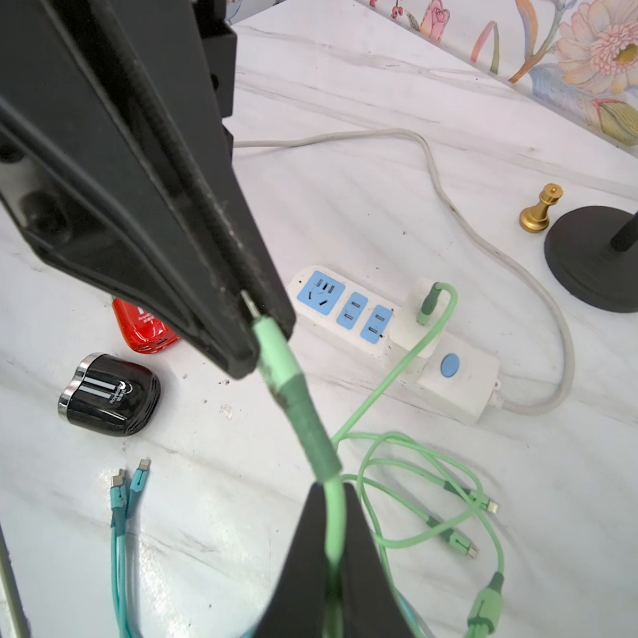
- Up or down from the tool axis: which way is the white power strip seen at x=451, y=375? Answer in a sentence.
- For pointing at the white power strip seen at x=451, y=375, the required vertical shift in the gripper frame is down.
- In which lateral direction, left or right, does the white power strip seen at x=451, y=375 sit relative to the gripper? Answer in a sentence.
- From the hand's current position, the white power strip seen at x=451, y=375 is to the right.
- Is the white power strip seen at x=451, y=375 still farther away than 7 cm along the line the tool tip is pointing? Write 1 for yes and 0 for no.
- 1
